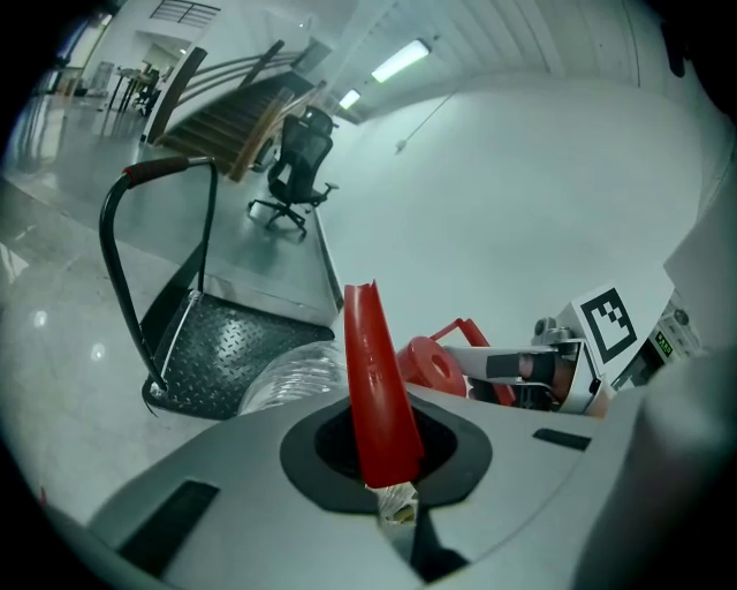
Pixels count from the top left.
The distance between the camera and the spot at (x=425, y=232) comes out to 867 millimetres.
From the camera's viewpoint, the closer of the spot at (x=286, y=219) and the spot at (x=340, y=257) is the spot at (x=340, y=257).
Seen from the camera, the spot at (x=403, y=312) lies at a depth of 820 millimetres.
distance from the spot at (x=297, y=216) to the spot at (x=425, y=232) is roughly 1515 millimetres
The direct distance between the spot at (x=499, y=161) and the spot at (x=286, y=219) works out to 1966 millimetres.
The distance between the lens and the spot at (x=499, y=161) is 631 millimetres.
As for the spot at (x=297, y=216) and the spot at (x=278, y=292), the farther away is the spot at (x=297, y=216).
